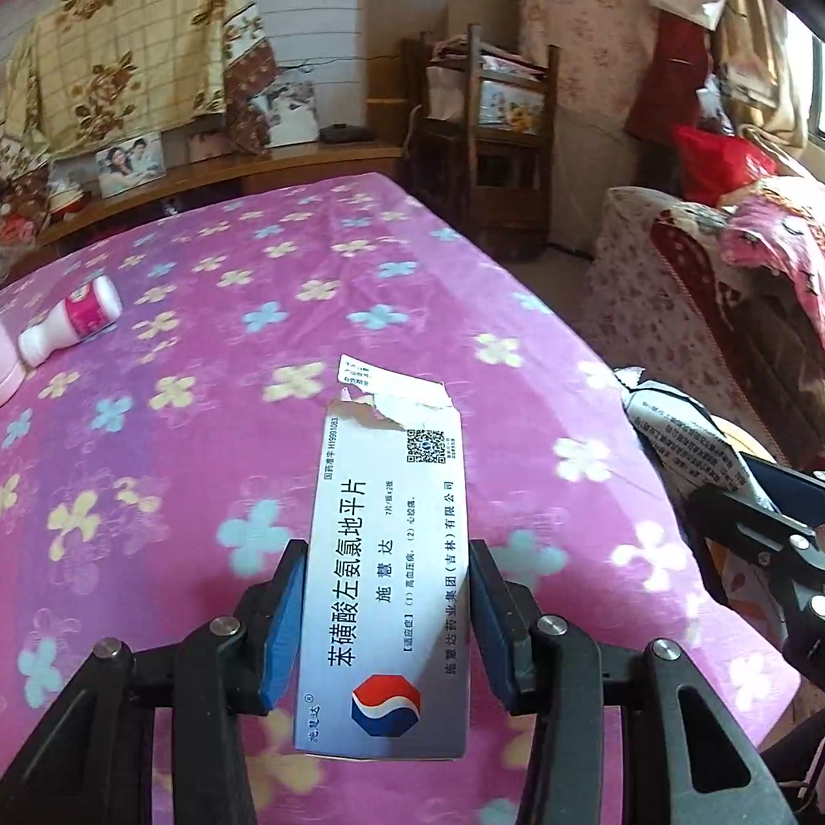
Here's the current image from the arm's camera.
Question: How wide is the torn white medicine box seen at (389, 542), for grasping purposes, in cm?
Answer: Around 4.4 cm, I'd say.

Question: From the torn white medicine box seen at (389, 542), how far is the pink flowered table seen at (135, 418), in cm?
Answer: roughly 21.9 cm

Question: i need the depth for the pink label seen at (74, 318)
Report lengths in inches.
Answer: About 10.8 in from the camera.

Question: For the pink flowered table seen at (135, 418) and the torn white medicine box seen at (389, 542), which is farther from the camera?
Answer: The pink flowered table is further.

